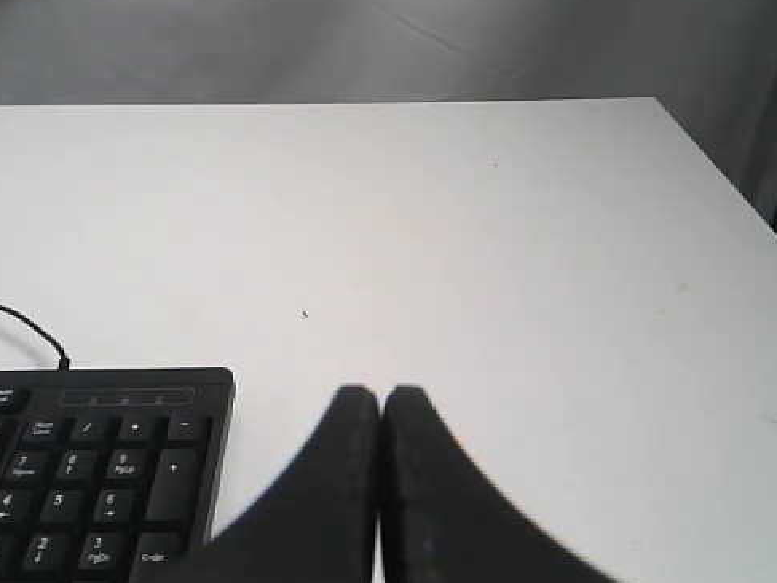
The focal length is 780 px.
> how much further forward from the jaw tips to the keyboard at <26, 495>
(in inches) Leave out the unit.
6.0
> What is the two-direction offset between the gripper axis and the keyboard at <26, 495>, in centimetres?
13.0 to the left, 11.4 down
